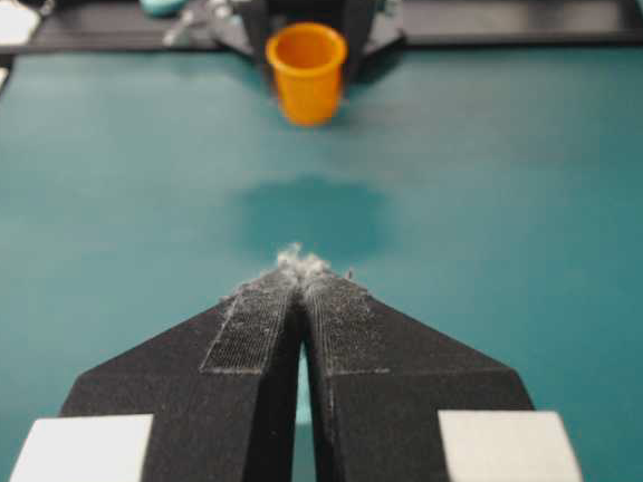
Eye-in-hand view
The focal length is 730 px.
Pixel [543, 280] closer than 80 cm to the lens? -> Yes
What is the Euclidean distance between pixel [93, 283] and pixel [543, 280], in cm? Leave out the unit. -> 32.2
Let me know the depth of pixel [240, 137]. Measure in cm. Leave out the unit. -> 67.5
Is pixel [477, 296] less than 21 cm away from where the picture was taken? -> No
